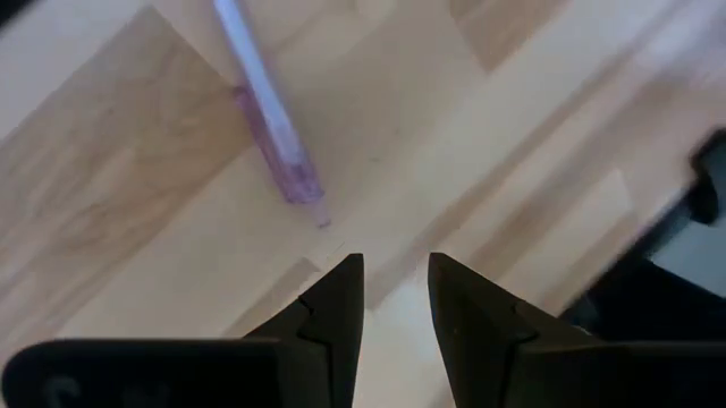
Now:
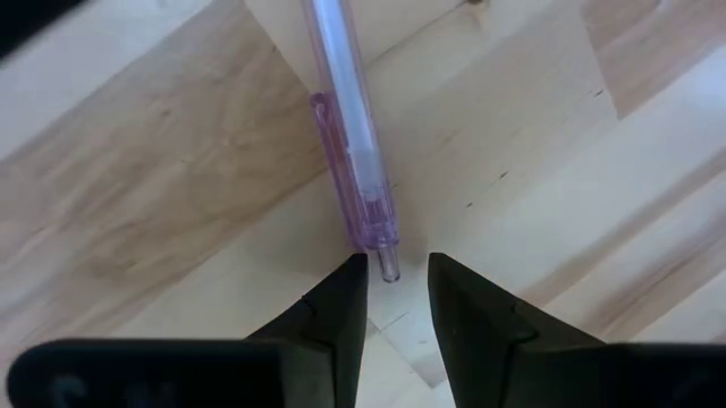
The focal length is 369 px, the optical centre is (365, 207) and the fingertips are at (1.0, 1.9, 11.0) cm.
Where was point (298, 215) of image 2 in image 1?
[236, 181]
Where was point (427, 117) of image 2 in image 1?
[325, 89]
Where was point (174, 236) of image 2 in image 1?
[133, 210]
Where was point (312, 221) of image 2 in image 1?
[248, 185]
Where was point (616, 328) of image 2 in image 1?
[513, 247]
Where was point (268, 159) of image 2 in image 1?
[202, 138]
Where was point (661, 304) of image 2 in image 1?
[546, 222]
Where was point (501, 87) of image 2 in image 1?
[383, 59]
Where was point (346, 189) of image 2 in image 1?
[272, 159]
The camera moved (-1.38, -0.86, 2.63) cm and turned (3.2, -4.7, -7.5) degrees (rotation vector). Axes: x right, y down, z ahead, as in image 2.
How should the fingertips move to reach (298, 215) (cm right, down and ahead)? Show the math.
Match in image 1: (236, 181)
Lens distortion: small
Corrected for the turn = (236, 181) rotated by (-3.2, 4.7, 7.5) degrees = (272, 188)
Shift in y = 188 - 215 = -27 px
Pixels from centre = 188 - 207 = -19 px
Depth = (focal length * move down - pixels from centre * move ahead) / shift = (369 * (-0.86) - (-19) * 2.63) / (-27) = (-317.34 - (-49.97)) / (-27) = -267.37 / (-27) = 9.9 cm
Right of the camera = (x - centre x) * depth / focal length = (298 - 365) * 9.9 / 369 = -1.8 cm
Down from the camera = (y - centre y) * depth / focal length = (215 - 207) * 9.9 / 369 = 0.2 cm
Offset = (right, down, depth) - fingertips = (-1.8, 0.2, 9.9) - (1.0, 1.9, 11.0) = (-2.8, -1.7, -1.1) cm
Would closing now pinch that exact spot? no
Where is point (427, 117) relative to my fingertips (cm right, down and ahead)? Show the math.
Match in image 1: (325, 89)
Lens distortion: small
Corrected for the turn = (325, 89) rotated by (-3.2, 4.7, 7.5) degrees = (370, 110)
Shift in x = 370 - 427 = -57 px
Pixels from centre = 370 - 365 = 5 px
Depth = (focal length * move right - pixels from centre * move ahead) / shift = (369 * (-1.38) - 5 * 2.63) / (-57) = (-509.22 - 13.15) / (-57) = -522.37 / (-57) = 9.2 cm
Right of the camera = (x - centre x) * depth / focal length = (427 - 365) * 9.2 / 369 = 1.5 cm
Down from the camera = (y - centre y) * depth / focal length = (117 - 207) * 9.2 / 369 = -2.2 cm
Offset = (right, down, depth) - fingertips = (1.5, -2.2, 9.2) - (1.0, 1.9, 11.0) = (0.5, -4.1, -1.8) cm
Would closing now pinch that exact spot? no
